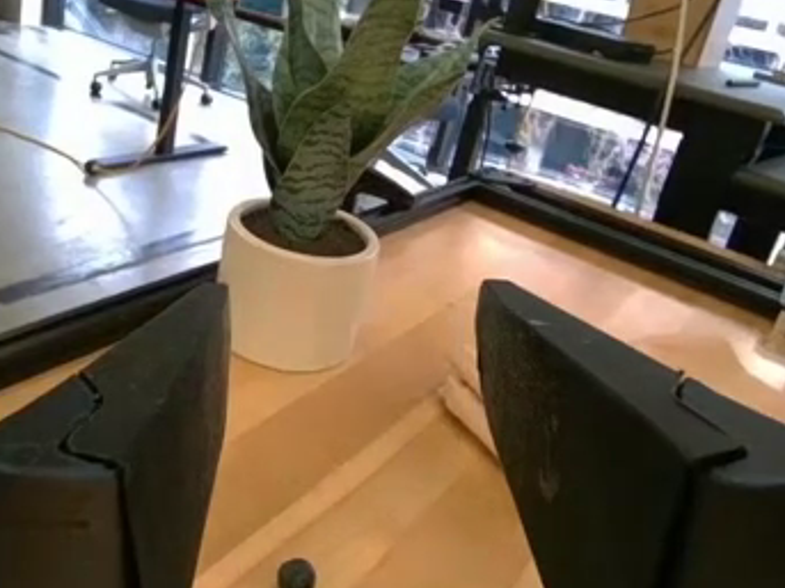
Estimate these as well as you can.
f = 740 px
the potted plant seen at column 312, row 209 forward offset from the gripper tips along the approach axis: 12 inches
